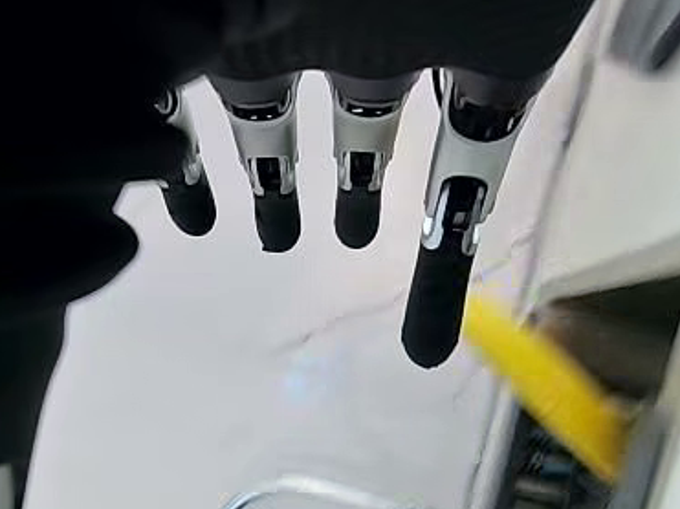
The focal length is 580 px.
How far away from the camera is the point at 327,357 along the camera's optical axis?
2.483 ft

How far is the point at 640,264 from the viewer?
390mm

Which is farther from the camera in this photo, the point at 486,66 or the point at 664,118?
the point at 664,118

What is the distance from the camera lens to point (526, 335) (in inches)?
15.71

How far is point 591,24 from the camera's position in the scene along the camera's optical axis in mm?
769

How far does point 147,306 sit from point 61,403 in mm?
185

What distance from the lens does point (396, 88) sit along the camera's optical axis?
120 mm

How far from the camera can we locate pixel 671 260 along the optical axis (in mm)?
341

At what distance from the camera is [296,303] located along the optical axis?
76.8 cm

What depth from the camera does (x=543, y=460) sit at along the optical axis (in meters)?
0.57

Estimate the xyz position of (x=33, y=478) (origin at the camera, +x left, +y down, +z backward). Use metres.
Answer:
(0.430, 0.315, -0.762)

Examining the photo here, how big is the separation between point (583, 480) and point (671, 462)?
320 millimetres

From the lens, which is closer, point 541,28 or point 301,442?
point 541,28

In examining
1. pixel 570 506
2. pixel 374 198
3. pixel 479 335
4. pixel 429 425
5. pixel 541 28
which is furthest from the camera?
pixel 429 425

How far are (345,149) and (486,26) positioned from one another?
0.271ft

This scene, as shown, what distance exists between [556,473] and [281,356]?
0.36 metres

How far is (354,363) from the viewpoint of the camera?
0.75 metres

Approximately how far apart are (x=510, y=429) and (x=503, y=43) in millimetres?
565

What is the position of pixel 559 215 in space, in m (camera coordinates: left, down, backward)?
(-0.251, -0.043, -0.681)

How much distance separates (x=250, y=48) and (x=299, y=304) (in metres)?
0.70

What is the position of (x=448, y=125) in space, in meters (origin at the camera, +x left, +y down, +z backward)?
(-0.022, -0.026, -0.121)

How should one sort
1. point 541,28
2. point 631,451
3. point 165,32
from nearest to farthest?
point 165,32
point 541,28
point 631,451

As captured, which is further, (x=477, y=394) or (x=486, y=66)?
(x=477, y=394)
